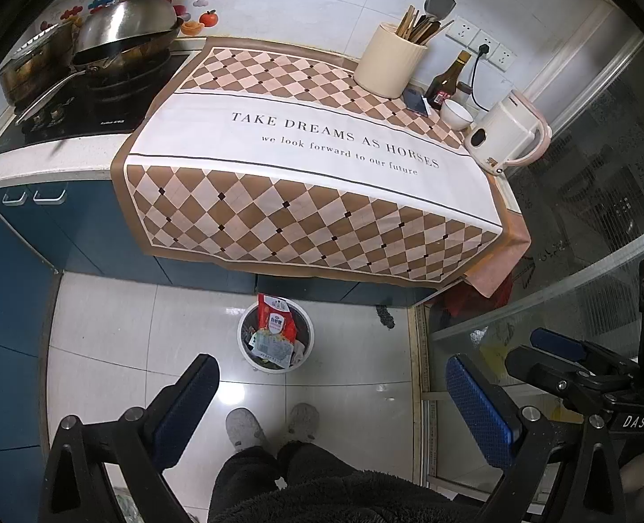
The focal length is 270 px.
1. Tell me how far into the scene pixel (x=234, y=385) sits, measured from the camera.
38.6 inches.
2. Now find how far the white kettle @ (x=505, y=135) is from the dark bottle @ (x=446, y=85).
10.9 inches.
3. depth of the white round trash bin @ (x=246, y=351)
32.3 inches.
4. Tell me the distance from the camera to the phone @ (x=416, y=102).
28.9 inches.
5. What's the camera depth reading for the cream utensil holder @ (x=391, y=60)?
23.0 inches.
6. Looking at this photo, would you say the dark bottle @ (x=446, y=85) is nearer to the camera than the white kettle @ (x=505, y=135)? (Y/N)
N.
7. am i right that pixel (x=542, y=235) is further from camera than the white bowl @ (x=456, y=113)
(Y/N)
Y.
